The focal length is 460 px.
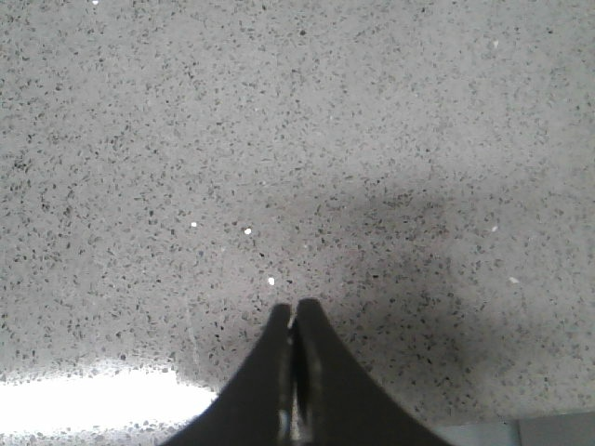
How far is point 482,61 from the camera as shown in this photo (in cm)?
26.8

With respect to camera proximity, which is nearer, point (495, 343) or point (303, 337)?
point (303, 337)

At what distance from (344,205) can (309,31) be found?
0.105 metres

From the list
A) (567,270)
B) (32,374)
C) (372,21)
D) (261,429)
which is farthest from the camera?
(372,21)

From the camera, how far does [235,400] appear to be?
7.2 cm

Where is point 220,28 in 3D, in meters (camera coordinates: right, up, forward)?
(-0.042, 0.105, 0.263)

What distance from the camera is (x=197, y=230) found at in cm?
23.8

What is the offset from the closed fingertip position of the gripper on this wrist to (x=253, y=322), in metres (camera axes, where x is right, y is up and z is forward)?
(-0.024, -0.023, 0.113)

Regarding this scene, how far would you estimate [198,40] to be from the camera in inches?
10.24

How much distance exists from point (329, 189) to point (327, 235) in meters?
0.025

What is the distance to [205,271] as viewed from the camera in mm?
233

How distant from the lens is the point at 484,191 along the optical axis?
0.252m

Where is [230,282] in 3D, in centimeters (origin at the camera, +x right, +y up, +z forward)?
(-3.3, -3.6, 23.3)

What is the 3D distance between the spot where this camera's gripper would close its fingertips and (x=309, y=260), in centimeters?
12.2

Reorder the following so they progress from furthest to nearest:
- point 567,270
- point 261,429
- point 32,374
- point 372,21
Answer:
1. point 372,21
2. point 567,270
3. point 32,374
4. point 261,429

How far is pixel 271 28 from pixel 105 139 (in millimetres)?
112

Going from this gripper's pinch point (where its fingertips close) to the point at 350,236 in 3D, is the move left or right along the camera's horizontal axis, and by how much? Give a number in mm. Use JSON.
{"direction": "right", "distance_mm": 27}

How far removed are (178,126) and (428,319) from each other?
16.6 centimetres

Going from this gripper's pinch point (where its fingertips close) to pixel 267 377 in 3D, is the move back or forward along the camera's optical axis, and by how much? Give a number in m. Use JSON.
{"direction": "back", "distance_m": 0.038}

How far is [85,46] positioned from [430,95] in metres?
0.194

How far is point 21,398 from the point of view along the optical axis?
216 millimetres

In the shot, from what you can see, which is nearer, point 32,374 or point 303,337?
point 303,337

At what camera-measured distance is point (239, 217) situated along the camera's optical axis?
24.0 centimetres

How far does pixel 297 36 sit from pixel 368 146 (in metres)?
0.076

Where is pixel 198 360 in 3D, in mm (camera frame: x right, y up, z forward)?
(-47, -72, 224)

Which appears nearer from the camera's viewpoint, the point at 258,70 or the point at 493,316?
the point at 493,316

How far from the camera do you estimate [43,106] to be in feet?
0.809
